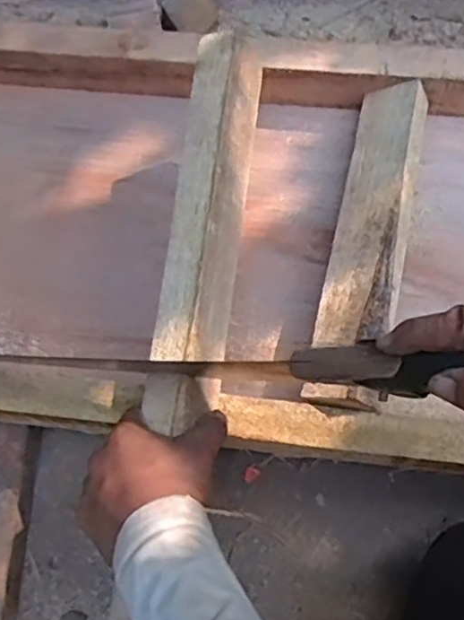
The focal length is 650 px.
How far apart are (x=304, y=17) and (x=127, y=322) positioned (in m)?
0.44

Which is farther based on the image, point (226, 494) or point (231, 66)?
point (226, 494)

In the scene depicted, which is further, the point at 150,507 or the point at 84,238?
the point at 84,238

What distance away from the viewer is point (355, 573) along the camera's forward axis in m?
0.59

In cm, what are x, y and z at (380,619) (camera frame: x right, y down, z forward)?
(13.4, 27.9, 57.5)

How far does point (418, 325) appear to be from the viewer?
0.34 meters

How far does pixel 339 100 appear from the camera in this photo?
686 mm

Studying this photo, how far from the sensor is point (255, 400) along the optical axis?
54.8cm

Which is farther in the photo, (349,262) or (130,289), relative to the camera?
(130,289)

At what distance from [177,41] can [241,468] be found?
42.9cm

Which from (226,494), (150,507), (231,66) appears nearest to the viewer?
(150,507)

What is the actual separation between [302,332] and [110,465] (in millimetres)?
245

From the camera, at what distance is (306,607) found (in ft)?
1.91

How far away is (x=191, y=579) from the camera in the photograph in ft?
1.24

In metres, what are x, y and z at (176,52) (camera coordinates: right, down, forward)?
(-0.056, -0.257, 0.671)

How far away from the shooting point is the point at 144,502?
432 mm

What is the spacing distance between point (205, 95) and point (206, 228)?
120 mm

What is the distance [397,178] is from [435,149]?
0.317 ft

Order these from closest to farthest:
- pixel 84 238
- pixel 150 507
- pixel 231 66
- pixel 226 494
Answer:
pixel 150 507 → pixel 231 66 → pixel 226 494 → pixel 84 238

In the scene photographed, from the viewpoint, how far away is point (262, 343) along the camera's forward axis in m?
0.62

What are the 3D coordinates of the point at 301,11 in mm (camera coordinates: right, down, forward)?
(85, -362, 814)

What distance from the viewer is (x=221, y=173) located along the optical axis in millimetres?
542

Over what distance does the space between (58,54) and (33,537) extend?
18.89 inches
